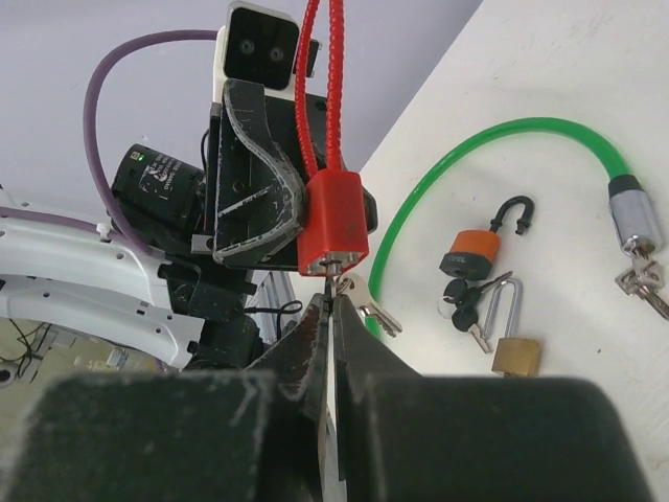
If the silver cylinder at 635,220 were nudged slightly to the left from the camera's view, would the silver cylinder at 635,220 and the key at 465,318 end up closer together or further apart?
a. closer together b. further apart
a
If I tell a helper to swap the rigid red lock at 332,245 with the key at 465,318, in which direction would they carry the key at 465,318 across the image, left or right?
a. right b. left
b
Moving at the same steady speed straight from the camera, which could the gripper reach last, the rigid red lock or the silver cylinder at 635,220?
a. the silver cylinder b. the rigid red lock
a
Suppose the rigid red lock is rotated so it points at the silver cylinder at 635,220. Does it then point right or left in the camera's view?
a. right b. left
a
For an observer way out past the key at 465,318 and the rigid red lock, facing the camera, which would be the background object, the key at 465,318 or the rigid red lock?
a. the key b. the rigid red lock
b
